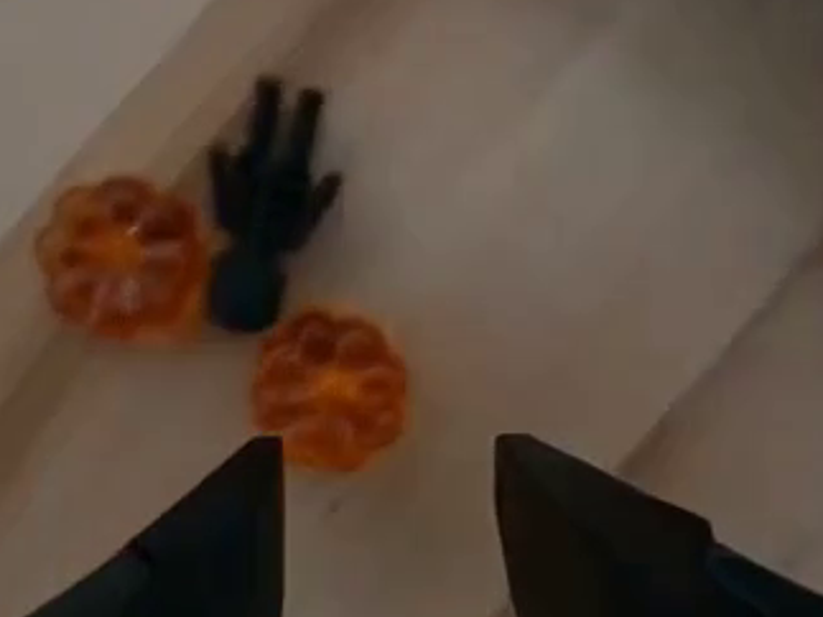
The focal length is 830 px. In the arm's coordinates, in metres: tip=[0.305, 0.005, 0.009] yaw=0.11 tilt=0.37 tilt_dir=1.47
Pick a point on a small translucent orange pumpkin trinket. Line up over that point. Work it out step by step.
Small translucent orange pumpkin trinket: at (332, 373)
Where the gripper would land: (390, 456)
Offset right in the picture ≈ -0.009 m
Offset up in the picture ≈ 0.012 m
Picture right, in the arm's axes = (cos(yaw), sin(yaw)) = (cos(0.11), sin(0.11)) = (0.994, 0.110)
Picture up, in the arm's axes = (-sin(yaw), cos(yaw)) = (-0.110, 0.994)
Move = offset right × picture right + offset up × picture up = -0.009 × (0.994, 0.110) + 0.012 × (-0.110, 0.994) = (-0.010, 0.011) m
Target = tip + move = (0.305, 0.005) + (-0.010, 0.011) = (0.295, 0.016) m
Length of the move = √((-0.010)² + 0.011²) = 0.015 m
Lined up before the move (within 0.02 m)? 0.015 < 0.02, so yes
